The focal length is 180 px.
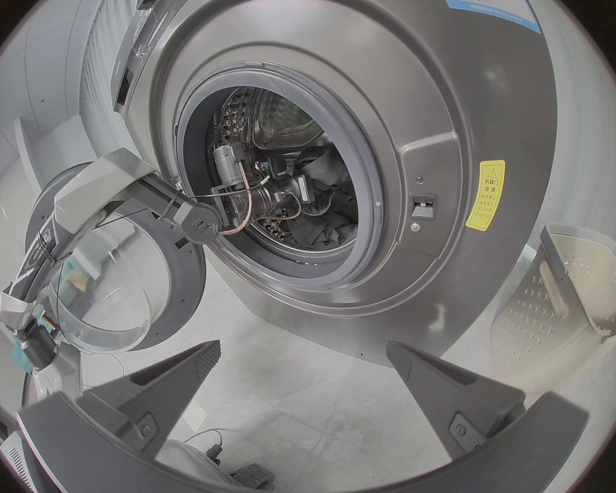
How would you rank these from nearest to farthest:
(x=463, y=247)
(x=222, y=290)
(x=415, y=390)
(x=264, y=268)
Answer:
1. (x=415, y=390)
2. (x=463, y=247)
3. (x=264, y=268)
4. (x=222, y=290)

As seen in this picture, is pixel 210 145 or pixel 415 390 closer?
pixel 415 390

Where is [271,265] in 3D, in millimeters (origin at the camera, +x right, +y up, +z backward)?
(-71, -37, -343)

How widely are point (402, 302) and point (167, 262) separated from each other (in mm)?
434

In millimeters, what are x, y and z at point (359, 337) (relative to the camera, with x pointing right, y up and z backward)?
(107, -185, -331)

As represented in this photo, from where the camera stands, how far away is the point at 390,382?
36.6 cm

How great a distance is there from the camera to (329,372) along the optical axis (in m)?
0.430

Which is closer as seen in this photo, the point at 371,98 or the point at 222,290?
the point at 371,98

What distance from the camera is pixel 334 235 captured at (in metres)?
0.343

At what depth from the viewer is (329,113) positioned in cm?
11.3

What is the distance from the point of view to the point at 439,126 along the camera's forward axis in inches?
3.37

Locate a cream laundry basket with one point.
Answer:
[574, 299]

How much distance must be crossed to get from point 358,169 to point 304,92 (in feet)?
0.235

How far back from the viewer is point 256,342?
559 mm

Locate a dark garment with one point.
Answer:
(327,215)

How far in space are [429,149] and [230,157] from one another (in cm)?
23.8

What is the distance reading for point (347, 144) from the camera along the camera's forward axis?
12.3 cm

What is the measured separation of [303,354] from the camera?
1.612 ft

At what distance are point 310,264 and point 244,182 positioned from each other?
0.179 meters
